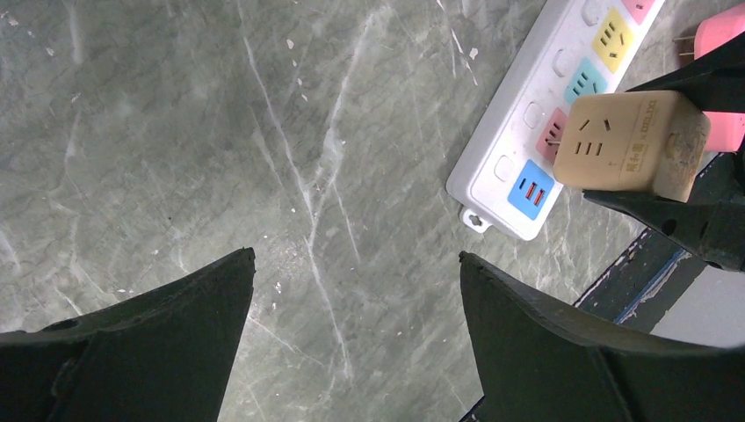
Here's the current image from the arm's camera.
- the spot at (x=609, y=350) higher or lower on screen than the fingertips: lower
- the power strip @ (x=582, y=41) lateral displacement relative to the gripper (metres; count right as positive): 0.152
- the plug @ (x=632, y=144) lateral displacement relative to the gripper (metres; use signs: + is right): 0.146
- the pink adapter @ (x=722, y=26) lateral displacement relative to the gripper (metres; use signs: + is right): 0.298
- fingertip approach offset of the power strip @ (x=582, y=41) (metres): 0.179
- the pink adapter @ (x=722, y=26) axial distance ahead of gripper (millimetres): 243
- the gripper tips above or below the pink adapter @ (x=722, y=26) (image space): below
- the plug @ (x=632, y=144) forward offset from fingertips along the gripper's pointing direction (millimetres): 78
